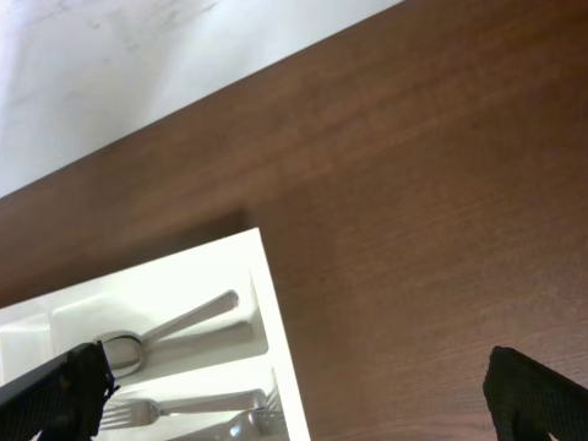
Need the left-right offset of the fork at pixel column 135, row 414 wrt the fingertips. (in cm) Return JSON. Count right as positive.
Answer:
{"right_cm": -17.5}
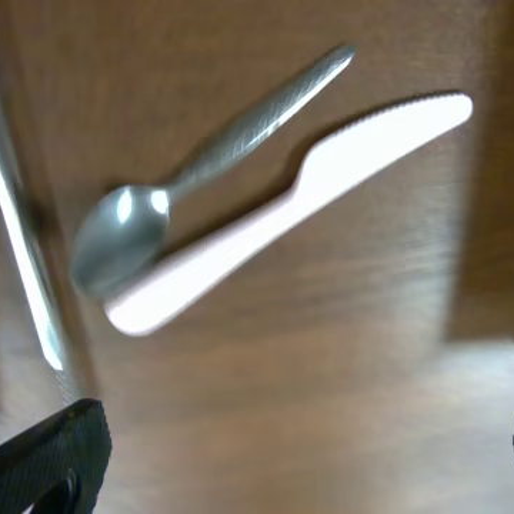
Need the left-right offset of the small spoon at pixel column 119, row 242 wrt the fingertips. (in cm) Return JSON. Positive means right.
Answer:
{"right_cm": -7.6}
